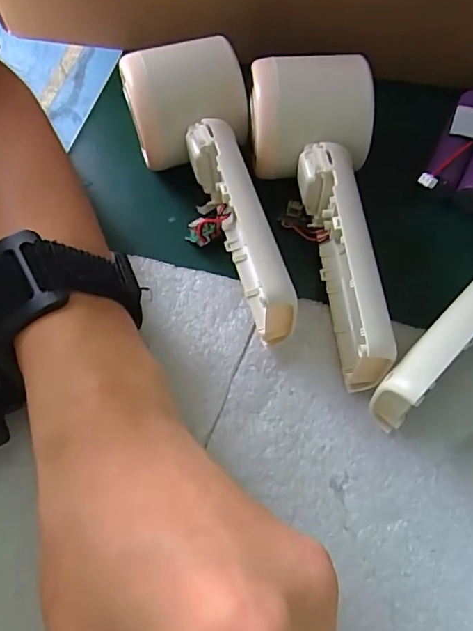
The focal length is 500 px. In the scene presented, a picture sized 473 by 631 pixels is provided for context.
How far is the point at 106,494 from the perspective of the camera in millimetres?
132

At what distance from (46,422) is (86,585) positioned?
0.157ft

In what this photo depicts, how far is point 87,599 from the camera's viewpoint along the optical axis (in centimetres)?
12.3

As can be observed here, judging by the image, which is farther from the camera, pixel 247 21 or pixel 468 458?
pixel 247 21

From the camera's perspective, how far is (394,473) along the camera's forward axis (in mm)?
193

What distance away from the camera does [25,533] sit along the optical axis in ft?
0.64

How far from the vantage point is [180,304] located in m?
0.23

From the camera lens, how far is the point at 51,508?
13.6 cm

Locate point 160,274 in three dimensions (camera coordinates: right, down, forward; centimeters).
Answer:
(-3.7, -2.0, 23.7)

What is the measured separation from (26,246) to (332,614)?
5.82 inches

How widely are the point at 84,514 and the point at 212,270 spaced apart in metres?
0.13

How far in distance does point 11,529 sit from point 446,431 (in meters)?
0.18

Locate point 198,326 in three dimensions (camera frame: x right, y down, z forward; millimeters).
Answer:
(-17, 5, 223)

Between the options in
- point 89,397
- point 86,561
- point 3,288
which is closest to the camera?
point 86,561

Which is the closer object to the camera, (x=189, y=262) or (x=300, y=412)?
(x=300, y=412)

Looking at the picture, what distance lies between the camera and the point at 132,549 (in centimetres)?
12.0

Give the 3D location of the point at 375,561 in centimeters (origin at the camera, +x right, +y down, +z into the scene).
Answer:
(5.1, 9.1, 18.3)

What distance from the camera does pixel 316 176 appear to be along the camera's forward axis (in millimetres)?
217

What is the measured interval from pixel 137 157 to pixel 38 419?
168 mm

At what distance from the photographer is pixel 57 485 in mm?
139

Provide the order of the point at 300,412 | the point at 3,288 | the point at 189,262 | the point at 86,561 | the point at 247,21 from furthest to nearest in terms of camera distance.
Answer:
the point at 247,21 > the point at 189,262 > the point at 300,412 > the point at 3,288 > the point at 86,561

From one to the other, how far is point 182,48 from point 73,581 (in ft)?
0.76

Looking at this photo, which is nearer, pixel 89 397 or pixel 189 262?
pixel 89 397
